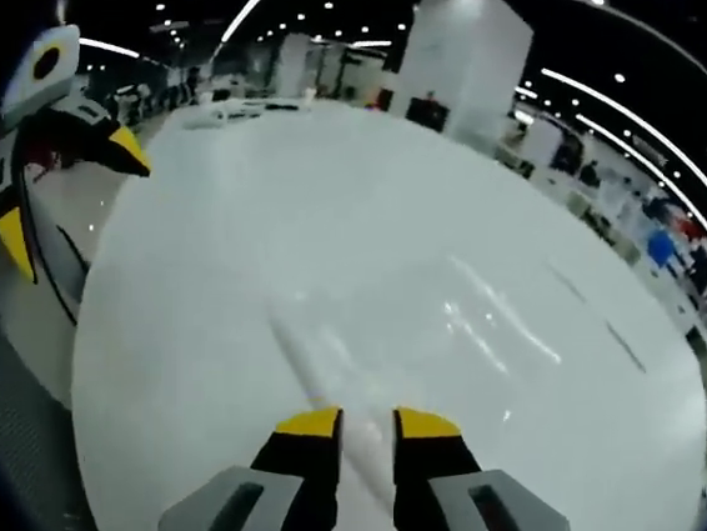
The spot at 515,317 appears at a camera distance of 21.9 centimeters.
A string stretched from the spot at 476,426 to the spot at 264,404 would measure 13.8 centimeters.
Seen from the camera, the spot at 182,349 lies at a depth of 14.0 centimeters.
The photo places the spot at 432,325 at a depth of 19.6 centimeters.
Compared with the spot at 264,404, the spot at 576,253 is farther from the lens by 24.3 centimeters.
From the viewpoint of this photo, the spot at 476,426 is 14.0 centimeters away.
